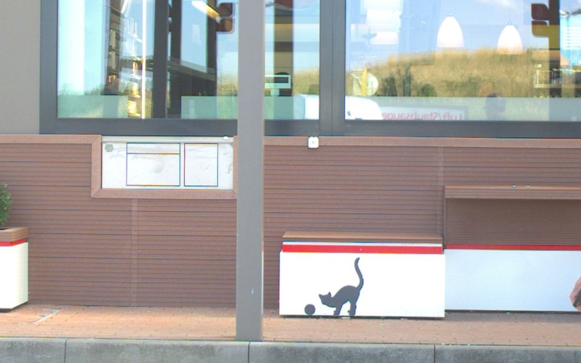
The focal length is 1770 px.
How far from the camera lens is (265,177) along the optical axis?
968 centimetres

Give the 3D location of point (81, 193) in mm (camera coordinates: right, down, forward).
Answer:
(-1344, 76, 11354)

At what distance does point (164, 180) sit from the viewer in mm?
11332

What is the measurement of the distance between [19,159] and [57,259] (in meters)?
0.69

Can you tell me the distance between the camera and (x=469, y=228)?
11131 mm

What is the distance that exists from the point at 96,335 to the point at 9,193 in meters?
1.55

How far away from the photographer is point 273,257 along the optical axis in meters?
11.1

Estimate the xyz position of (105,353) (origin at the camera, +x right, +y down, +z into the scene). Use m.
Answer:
(-1.00, 0.93, 9.59)

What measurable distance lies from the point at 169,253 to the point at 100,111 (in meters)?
1.03

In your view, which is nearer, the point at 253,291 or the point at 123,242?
the point at 253,291

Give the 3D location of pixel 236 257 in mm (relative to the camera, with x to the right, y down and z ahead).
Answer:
(-344, 482, 11309)

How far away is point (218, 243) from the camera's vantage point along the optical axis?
11.3 meters

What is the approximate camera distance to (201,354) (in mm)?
9575

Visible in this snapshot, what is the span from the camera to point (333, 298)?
35.3 ft

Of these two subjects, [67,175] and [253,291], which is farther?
[67,175]

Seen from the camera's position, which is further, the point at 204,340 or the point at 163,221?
the point at 163,221

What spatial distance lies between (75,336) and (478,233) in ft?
8.85

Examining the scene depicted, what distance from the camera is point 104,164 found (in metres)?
11.3

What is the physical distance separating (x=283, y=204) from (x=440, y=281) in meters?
1.19

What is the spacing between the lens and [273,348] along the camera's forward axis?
379 inches

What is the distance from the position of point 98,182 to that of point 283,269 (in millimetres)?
1304
